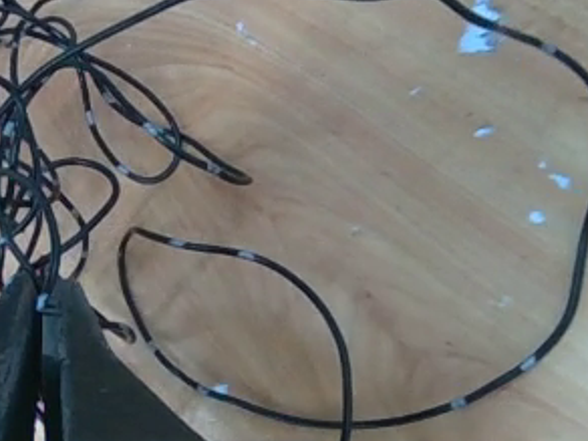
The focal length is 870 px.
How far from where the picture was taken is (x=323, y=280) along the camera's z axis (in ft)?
0.575

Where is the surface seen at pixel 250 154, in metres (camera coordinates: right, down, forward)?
(-0.010, -0.014, 0.183)

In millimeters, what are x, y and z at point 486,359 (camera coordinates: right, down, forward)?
(32, 24, 166)

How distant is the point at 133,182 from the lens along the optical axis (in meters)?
0.189

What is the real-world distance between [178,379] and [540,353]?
0.221 ft

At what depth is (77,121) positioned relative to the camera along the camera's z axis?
195 millimetres

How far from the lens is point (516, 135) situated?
6.73 inches

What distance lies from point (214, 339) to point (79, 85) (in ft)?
0.221

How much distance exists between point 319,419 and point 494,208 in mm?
51

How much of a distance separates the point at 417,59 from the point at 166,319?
72 mm

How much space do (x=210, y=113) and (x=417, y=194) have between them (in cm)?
4.6

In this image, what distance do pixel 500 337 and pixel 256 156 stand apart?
2.25 inches

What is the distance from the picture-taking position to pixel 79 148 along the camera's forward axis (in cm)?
19.4

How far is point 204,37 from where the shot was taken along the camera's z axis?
19.0 centimetres

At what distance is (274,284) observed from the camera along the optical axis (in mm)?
178

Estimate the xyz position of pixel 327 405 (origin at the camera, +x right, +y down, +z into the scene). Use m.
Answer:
(0.005, 0.035, 0.171)

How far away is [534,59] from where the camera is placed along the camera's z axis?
17.2cm

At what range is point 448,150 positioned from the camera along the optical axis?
6.83 inches
